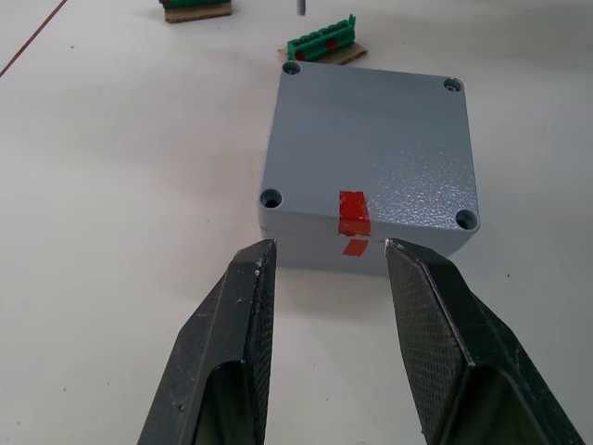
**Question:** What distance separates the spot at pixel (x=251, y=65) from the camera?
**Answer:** About 23.3 centimetres.

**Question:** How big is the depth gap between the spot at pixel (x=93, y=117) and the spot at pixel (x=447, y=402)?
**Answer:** About 15.0 centimetres.

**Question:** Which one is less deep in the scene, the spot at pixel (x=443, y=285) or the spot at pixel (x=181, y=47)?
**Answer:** The spot at pixel (x=443, y=285).

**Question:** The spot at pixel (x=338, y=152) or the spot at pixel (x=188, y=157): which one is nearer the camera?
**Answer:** The spot at pixel (x=338, y=152).

